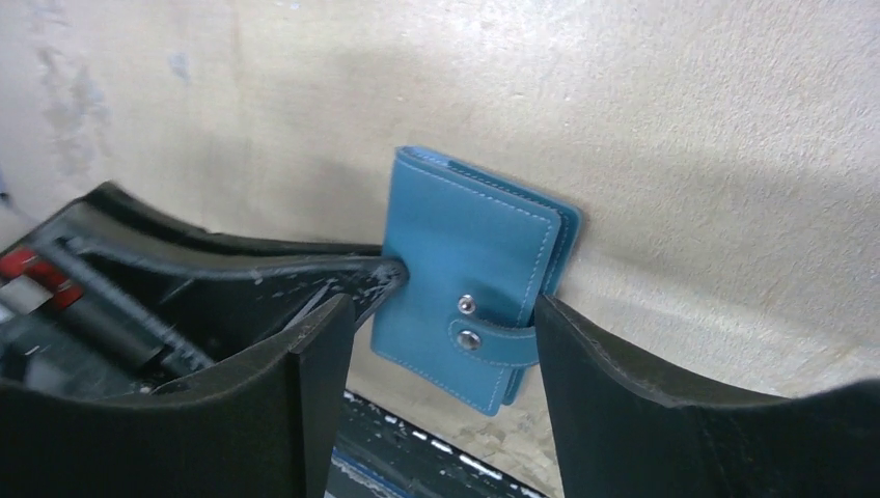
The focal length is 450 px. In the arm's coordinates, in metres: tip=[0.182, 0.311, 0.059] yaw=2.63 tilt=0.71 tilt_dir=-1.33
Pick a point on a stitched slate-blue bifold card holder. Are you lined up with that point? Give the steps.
Stitched slate-blue bifold card holder: pixel (480, 236)
Spot straight below the gripper: (487, 267)
Gap right in the picture ≈ -0.003 m
Gap up in the picture ≈ 0.012 m
Picture right, in the arm's axes = (cos(yaw), sin(yaw)) = (cos(2.63), sin(2.63)) = (-0.872, 0.490)
Picture up, in the arm's axes = (-sin(yaw), cos(yaw)) = (-0.490, -0.872)
Move = gap right × picture right + gap up × picture up = -0.003 × (-0.872, 0.490) + 0.012 × (-0.490, -0.872) = (-0.003, -0.012) m
Target = tip + move = (0.182, 0.311) + (-0.003, -0.012) = (0.179, 0.299) m
Distance to move = √((-0.003)² + (-0.012)²) = 0.012 m
Lined up (within 0.02 m)? 0.012 < 0.02, so yes
